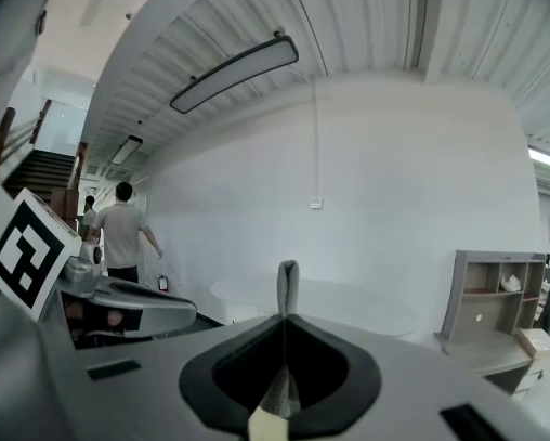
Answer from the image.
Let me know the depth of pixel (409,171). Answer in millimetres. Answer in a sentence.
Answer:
Looking through the camera, pixel (409,171) is about 923 millimetres away.
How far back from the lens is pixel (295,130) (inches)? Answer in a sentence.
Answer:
The estimated depth of pixel (295,130) from the camera is 54.0 inches.
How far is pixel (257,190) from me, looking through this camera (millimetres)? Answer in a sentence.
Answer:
The estimated depth of pixel (257,190) from the camera is 1490 millimetres.
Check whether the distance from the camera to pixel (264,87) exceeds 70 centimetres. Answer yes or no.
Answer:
yes
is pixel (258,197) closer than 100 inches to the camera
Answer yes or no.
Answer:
yes
